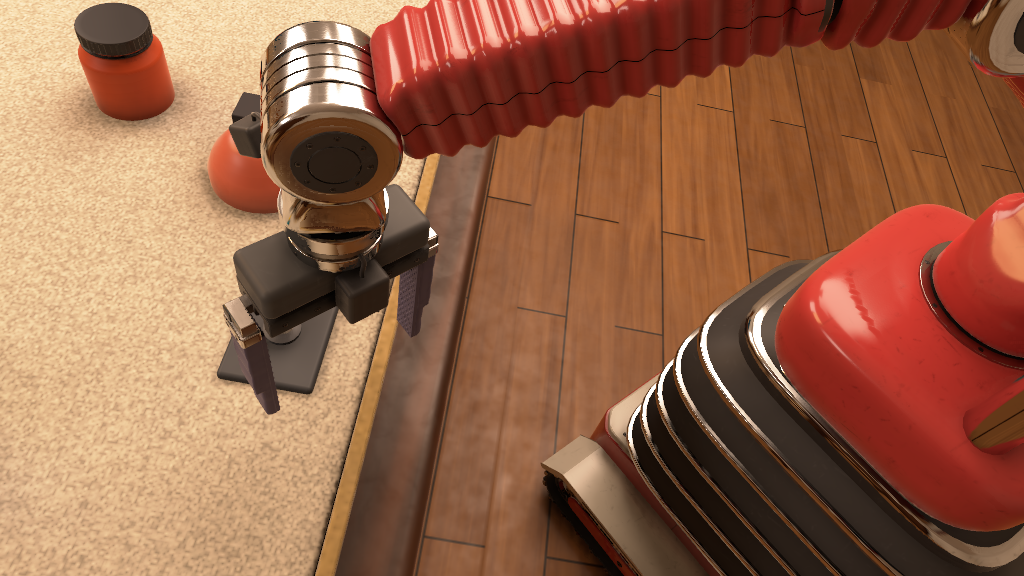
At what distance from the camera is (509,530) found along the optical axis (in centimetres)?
142.0

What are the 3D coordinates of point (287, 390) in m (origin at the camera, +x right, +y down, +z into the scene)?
(-0.210, 0.096, 0.676)

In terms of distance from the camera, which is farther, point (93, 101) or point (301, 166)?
point (93, 101)

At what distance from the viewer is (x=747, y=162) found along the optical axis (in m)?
2.170

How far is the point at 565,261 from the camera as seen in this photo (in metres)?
1.834

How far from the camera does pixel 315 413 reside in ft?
2.194

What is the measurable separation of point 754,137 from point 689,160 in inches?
10.64

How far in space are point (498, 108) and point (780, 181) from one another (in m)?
1.948

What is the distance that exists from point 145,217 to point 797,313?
713mm

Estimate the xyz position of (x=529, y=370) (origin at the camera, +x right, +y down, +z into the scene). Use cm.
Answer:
(4.0, 18.7, 163.4)

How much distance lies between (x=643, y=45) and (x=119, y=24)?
25.94 inches

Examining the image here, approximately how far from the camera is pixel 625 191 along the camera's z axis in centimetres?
201.4

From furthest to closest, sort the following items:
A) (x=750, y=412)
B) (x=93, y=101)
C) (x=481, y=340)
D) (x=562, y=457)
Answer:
(x=481, y=340) → (x=562, y=457) → (x=750, y=412) → (x=93, y=101)

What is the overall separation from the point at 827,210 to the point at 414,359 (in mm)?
1737

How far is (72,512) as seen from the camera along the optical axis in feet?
1.924

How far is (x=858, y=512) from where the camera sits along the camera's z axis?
900mm

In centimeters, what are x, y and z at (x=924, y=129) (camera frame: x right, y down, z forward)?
(137.8, -52.9, 241.4)

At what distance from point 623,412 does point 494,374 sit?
35.6 cm

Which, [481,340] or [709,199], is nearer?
[481,340]

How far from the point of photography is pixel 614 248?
6.188 ft

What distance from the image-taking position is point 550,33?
35.7cm

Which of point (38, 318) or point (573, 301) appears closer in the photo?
point (38, 318)

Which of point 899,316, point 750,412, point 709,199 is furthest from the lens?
point 709,199
